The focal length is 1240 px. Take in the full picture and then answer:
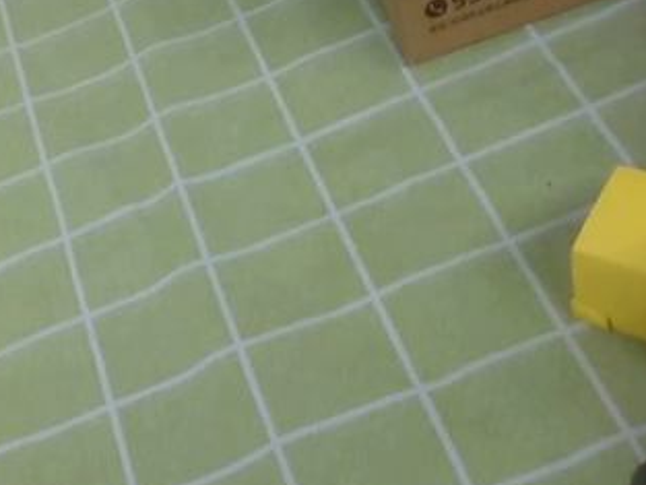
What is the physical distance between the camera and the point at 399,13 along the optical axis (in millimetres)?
465

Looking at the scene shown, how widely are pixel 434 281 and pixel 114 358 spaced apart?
114 millimetres

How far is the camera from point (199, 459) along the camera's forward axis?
0.400m

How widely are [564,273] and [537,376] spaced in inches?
1.58

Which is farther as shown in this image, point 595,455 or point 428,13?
point 428,13

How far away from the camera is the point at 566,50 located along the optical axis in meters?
0.475

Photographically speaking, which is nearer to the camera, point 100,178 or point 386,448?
point 386,448

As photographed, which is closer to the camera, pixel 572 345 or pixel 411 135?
pixel 572 345

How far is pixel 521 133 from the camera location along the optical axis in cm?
45.5

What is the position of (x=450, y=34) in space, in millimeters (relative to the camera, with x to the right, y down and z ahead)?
(48, -79, 479)

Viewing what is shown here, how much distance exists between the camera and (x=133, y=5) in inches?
21.88

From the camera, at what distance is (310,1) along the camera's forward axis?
20.83 inches

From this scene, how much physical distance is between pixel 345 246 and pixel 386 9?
0.338 ft

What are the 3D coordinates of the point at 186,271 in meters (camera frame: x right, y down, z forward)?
(-0.049, 0.011, 0.450)

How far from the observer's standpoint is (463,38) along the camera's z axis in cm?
48.1

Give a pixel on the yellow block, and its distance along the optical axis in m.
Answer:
(644, 252), 0.369 m

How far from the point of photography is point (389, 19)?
487mm
